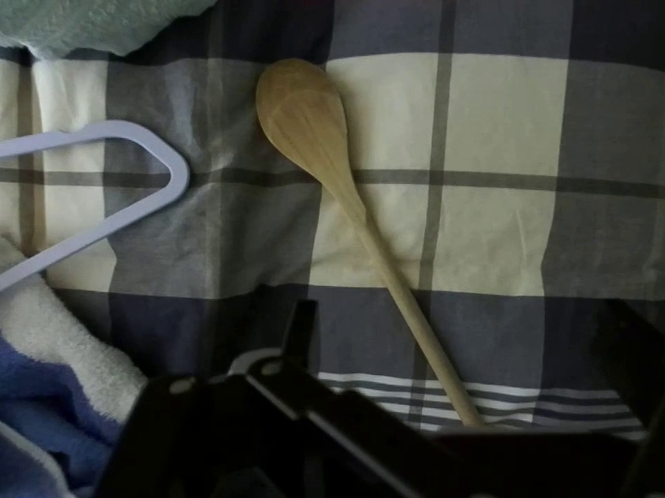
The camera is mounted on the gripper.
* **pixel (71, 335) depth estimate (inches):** 13
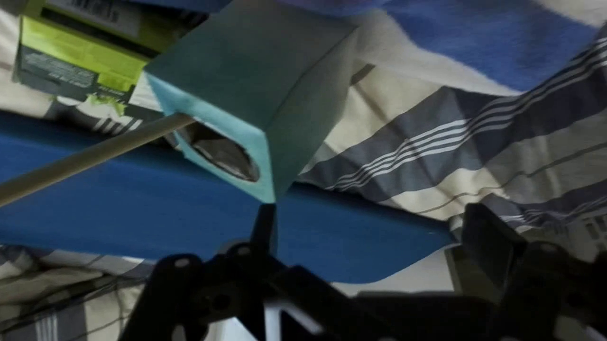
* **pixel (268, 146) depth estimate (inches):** 9
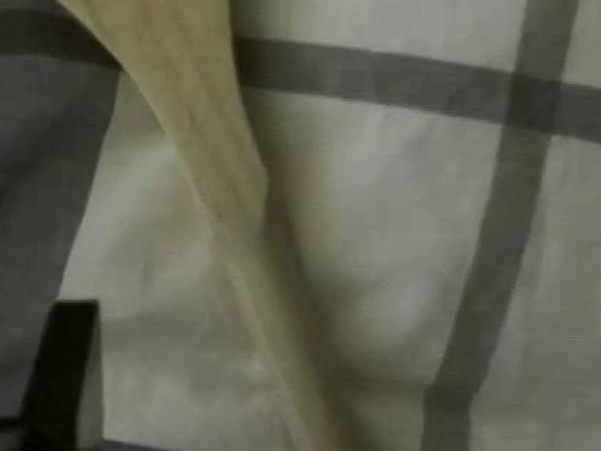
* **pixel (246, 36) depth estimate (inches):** 8
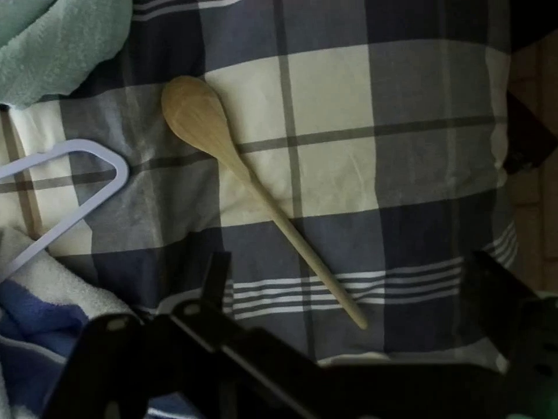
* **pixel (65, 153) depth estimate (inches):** 16
